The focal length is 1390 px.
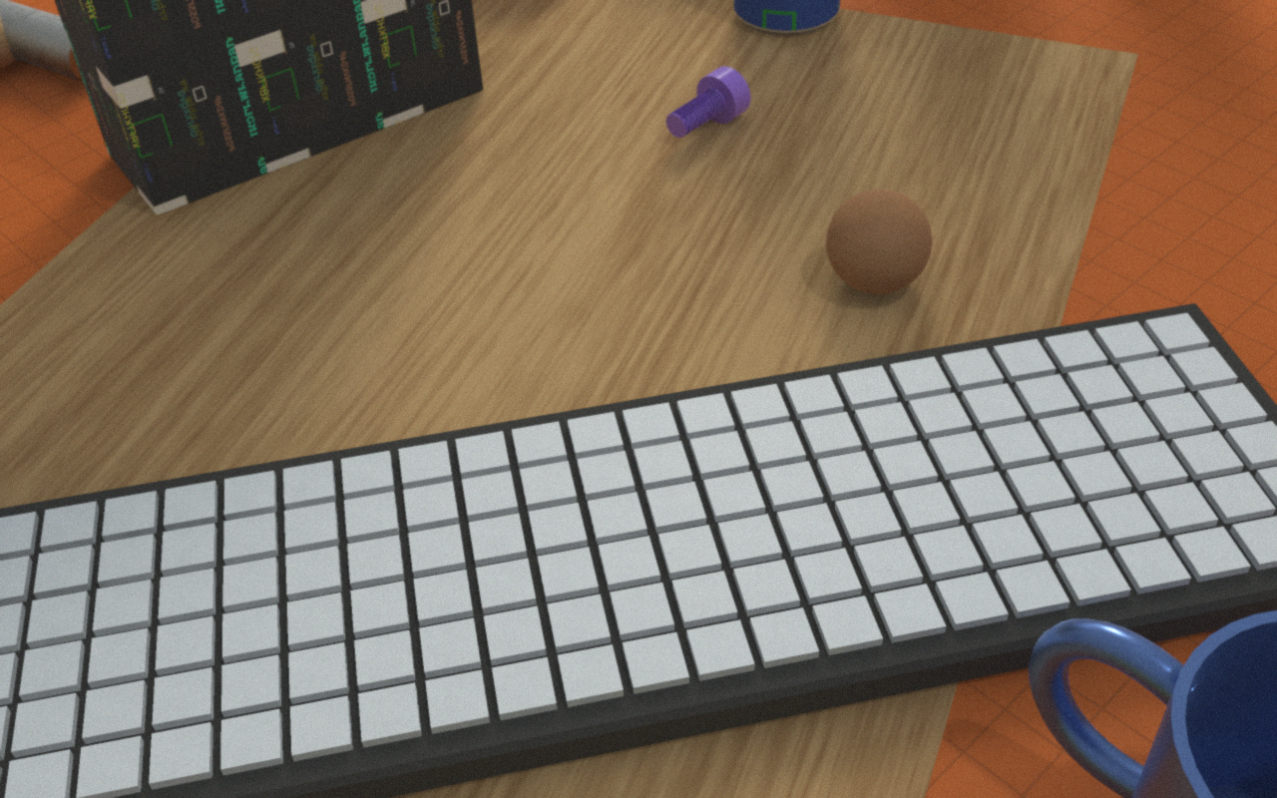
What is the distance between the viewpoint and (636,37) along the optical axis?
0.69 meters

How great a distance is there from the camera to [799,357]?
51.3 centimetres

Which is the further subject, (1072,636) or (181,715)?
(181,715)

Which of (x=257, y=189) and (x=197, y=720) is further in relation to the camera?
(x=257, y=189)

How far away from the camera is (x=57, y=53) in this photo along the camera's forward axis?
26.21 inches

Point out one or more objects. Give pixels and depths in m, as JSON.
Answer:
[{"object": "bolt", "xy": [711, 102], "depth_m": 0.616}, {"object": "keyboard", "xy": [633, 568], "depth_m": 0.421}]

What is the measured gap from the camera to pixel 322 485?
452 millimetres

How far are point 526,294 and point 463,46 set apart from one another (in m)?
0.16

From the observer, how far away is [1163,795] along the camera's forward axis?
311 millimetres

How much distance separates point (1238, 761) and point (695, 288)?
0.864 ft

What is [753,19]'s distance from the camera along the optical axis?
0.68 metres

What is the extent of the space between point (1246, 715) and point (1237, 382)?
0.16 metres

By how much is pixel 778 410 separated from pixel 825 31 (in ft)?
0.95

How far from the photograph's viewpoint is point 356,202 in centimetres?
59.7

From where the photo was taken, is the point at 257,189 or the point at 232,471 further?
the point at 257,189

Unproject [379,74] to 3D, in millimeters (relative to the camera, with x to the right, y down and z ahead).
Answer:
(-115, -145, 620)

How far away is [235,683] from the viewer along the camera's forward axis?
39.6cm

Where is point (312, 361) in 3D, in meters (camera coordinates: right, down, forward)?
(-0.122, -0.014, 0.522)
